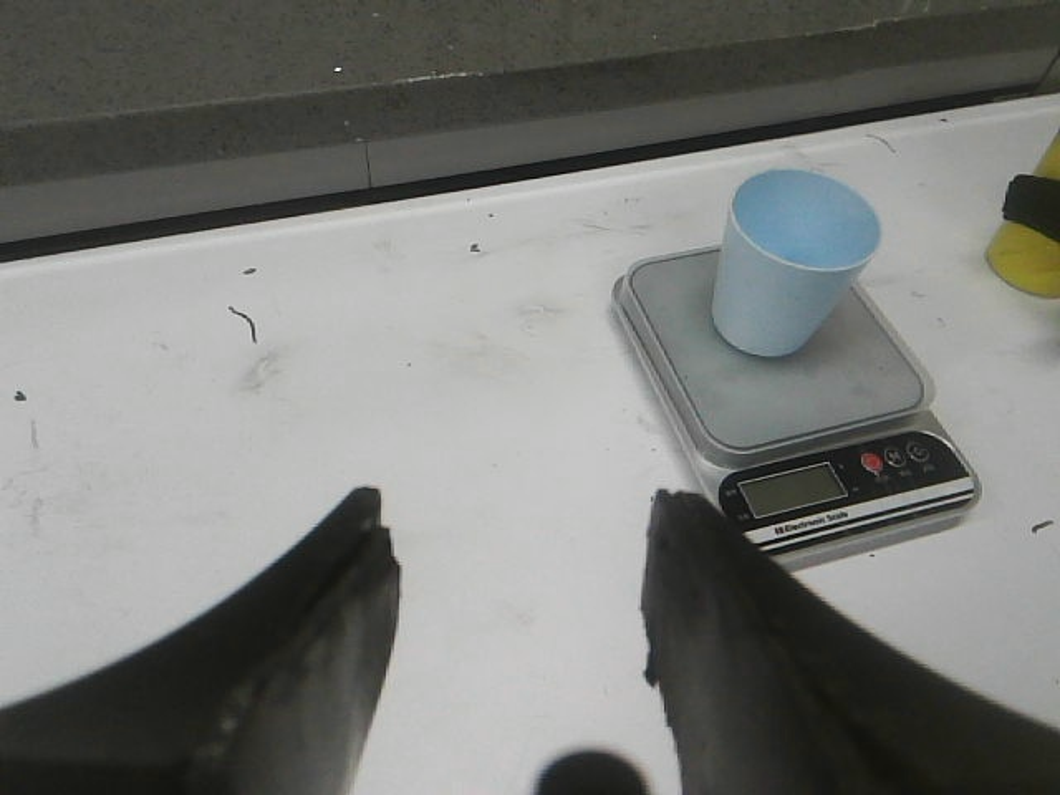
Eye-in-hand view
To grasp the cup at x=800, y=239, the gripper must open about 10 cm.
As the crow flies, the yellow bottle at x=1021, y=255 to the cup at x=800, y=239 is 20 cm.
